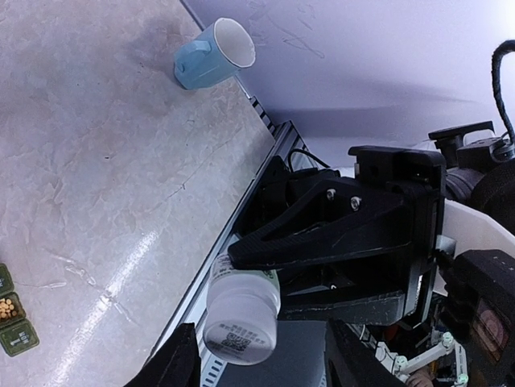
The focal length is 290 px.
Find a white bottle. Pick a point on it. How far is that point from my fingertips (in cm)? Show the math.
Where the fingertips would meet: pixel (261, 335), depth ≈ 9.4 cm
White bottle: pixel (244, 297), depth ≈ 9.3 cm
Forward = object depth − fingertip depth = 9.3 − 9.4 = -0.1 cm
Right of the fingertips ≈ -0.6 cm
Down from the fingertips ≈ -1.5 cm
Straight-line distance = √(forward² + right² + down²) = √((-0.1)² + (-0.6)² + (-1.5)²) = 1.6 cm
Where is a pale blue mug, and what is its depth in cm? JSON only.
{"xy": [220, 52], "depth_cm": 33.2}
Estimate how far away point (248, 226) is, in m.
0.479
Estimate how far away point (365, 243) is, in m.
0.110
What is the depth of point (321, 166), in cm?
69.4
